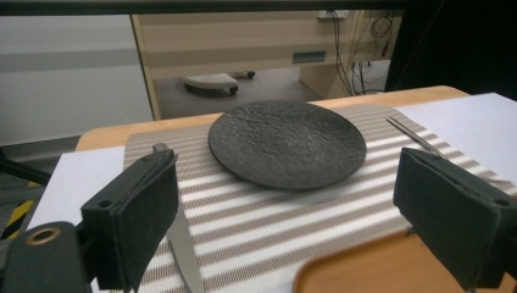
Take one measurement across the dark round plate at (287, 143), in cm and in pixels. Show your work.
Real size: about 20.0 cm
Opposite edges: (207, 138), (365, 151)
Size in the image = sqrt((365 - 207)^2 + (151 - 138)^2) = 159 px
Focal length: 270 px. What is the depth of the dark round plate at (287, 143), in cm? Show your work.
Depth = focal length * real size / size in the image = 270 * 20.0 / 159 = 34.0 cm
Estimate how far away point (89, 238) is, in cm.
6.2
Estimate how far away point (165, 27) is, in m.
1.208
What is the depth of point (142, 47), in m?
1.218
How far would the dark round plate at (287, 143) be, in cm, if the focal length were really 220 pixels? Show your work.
Depth = focal length * real size / size in the image = 220 * 20.0 / 159 = 27.7 cm
